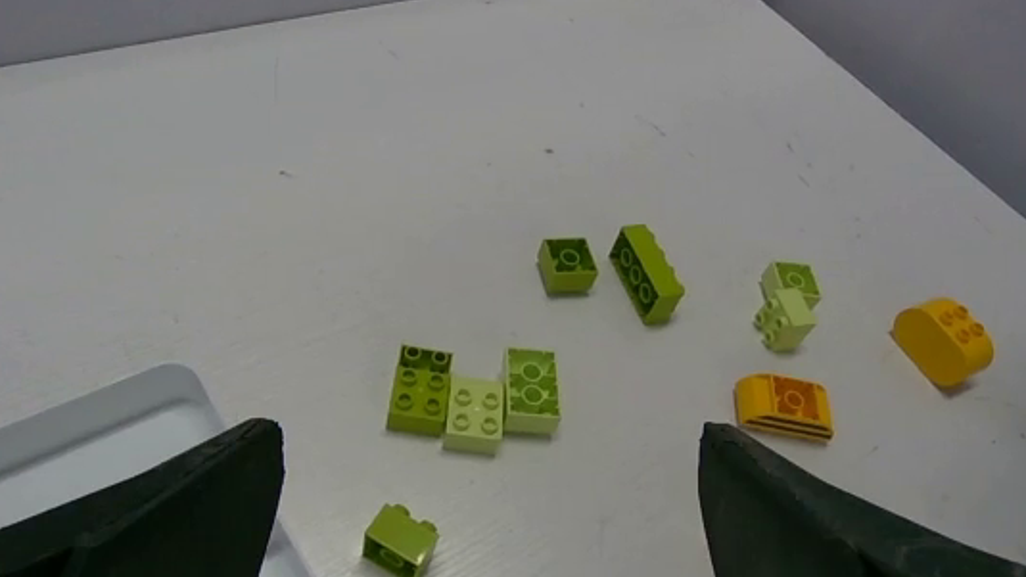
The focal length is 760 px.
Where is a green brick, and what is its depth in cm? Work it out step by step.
Pixel: (652, 288)
Edges: (620, 231), (671, 317)
Apparent size = sqrt((671 - 620)**2 + (317 - 231)**2) = 100 px
Real size ~ 7.0 cm
Distance from the camera = focal length * real size / apparent size = 760 * 7.0 / 100 = 53.2 cm
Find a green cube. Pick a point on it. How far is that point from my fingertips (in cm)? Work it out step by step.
Where the fingertips would meet: pixel (485, 439), depth ~ 14.9 cm
Green cube: pixel (401, 543), depth ~ 36.5 cm
Ahead = object depth - fingertip depth = 36.5 - 14.9 = 21.6 cm
Right of the fingertips ~ -4.8 cm
Down from the fingertips ~ 7.5 cm
Total distance = sqrt(ahead**2 + right**2 + down**2) = sqrt(21.6**2 + (-4.8)**2 + 7.5**2) = 23.4 cm
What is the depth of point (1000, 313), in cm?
60.6
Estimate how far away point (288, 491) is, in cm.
39.9
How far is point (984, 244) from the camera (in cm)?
65.5
